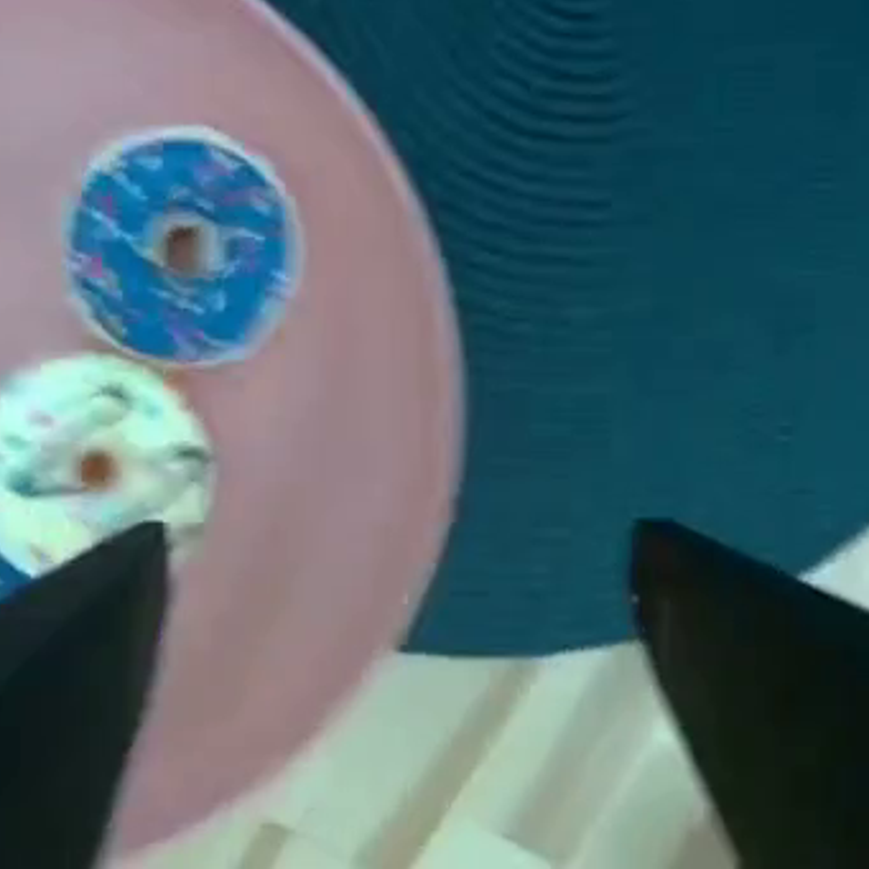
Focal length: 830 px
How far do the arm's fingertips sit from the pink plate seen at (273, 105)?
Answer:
102 millimetres, roughly.
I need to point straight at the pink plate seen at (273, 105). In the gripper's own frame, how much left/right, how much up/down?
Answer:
It's 22 millimetres to the left and 58 millimetres up.
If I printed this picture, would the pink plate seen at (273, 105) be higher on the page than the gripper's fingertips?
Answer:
Yes.
